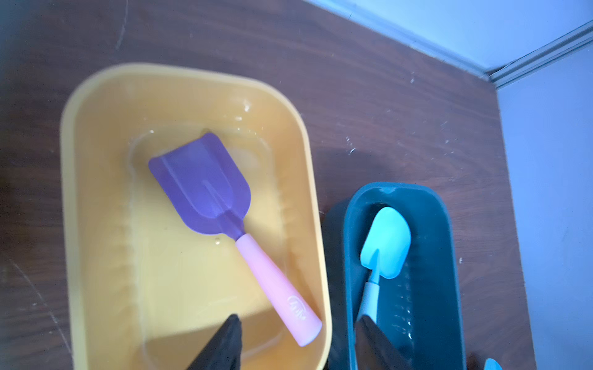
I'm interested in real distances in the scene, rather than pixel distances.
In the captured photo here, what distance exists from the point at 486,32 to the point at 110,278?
0.70 m

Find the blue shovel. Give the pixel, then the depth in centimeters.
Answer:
(388, 244), 28.2 centimeters

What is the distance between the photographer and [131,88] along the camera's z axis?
5.94 inches

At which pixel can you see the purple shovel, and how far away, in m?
(205, 189), 0.187 m

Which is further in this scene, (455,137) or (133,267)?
(455,137)

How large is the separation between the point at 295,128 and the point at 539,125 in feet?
2.16

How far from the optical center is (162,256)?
0.19 metres

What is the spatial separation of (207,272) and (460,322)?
0.29 meters

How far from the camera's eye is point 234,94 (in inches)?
7.17

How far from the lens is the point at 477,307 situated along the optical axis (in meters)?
0.39

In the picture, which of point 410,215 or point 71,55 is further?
point 410,215

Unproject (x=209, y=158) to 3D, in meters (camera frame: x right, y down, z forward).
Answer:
(-0.079, -0.029, 0.190)

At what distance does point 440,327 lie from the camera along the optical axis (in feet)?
0.87

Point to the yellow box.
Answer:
[65, 192]

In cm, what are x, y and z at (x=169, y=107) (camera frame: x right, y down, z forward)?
(-11.2, -7.0, 18.3)

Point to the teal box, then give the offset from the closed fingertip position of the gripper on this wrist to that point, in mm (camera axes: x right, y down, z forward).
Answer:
(449, 240), offset (193, 5, 165)

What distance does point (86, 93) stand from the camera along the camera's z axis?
12.9cm

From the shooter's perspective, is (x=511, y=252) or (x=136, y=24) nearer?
(x=136, y=24)

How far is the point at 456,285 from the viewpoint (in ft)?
0.83

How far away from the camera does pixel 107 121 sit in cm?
15.4

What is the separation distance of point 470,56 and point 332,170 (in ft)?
1.60
